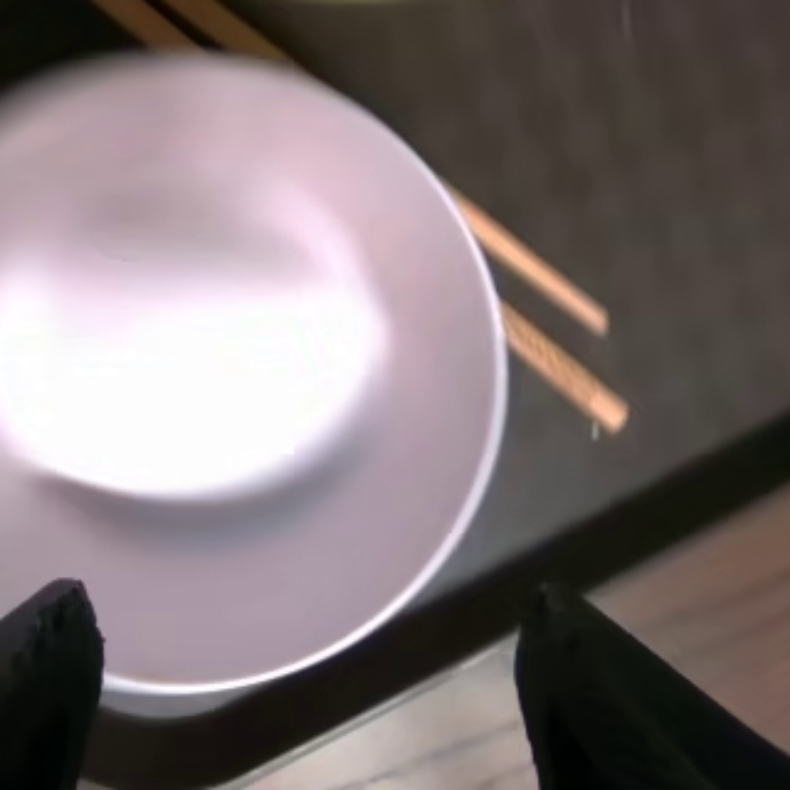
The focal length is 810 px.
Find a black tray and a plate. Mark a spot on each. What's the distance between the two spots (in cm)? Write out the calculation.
Black tray: pixel (719, 122), depth ≈ 21.1 cm
Plate: pixel (176, 359), depth ≈ 19.5 cm
Gap in the image plane ≈ 15.4 cm
Depth gap = 21.1 - 19.5 = 1.6 cm
Distance = sqrt(gap in the image plane^2 + depth gap^2) = sqrt(15.4^2 + 1.6^2) = 15.5 cm
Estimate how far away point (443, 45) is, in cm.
19.7
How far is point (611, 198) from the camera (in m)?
0.209
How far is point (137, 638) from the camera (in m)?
0.162
